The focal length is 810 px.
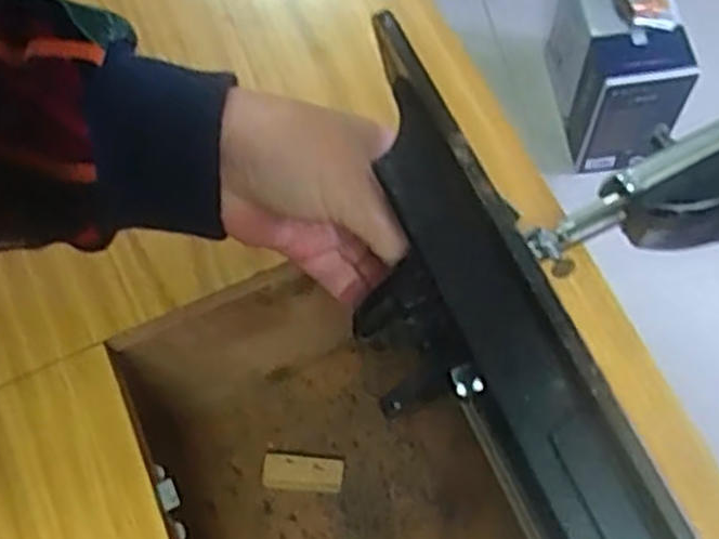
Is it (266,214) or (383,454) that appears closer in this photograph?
(266,214)

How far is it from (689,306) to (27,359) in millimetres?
954

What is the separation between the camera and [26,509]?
410 mm

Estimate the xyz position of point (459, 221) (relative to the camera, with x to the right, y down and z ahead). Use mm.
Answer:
(33, -16, 267)

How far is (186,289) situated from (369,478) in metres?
0.240

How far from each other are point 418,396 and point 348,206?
0.262ft

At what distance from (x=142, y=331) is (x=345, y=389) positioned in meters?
0.220

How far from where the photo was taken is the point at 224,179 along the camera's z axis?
312 millimetres

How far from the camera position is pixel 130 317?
44.4 cm

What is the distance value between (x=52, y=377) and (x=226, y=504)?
0.192 meters

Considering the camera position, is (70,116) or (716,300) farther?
(716,300)

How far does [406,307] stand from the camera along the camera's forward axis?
11.93 inches

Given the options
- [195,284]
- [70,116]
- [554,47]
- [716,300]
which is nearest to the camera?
[70,116]

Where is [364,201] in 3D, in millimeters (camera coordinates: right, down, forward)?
(2, -26, 308)

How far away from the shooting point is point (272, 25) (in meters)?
0.517

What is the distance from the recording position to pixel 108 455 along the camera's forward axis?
0.416 metres

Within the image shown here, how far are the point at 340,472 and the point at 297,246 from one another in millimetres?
280

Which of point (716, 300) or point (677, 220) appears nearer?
point (677, 220)

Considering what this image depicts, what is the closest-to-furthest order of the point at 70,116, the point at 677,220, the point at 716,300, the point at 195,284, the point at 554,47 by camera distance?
1. the point at 70,116
2. the point at 677,220
3. the point at 195,284
4. the point at 716,300
5. the point at 554,47

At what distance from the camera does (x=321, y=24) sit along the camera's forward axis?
1.678ft

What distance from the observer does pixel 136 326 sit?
17.59 inches

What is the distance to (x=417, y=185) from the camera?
280mm

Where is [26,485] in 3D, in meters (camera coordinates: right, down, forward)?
(-0.167, 0.109, 0.414)
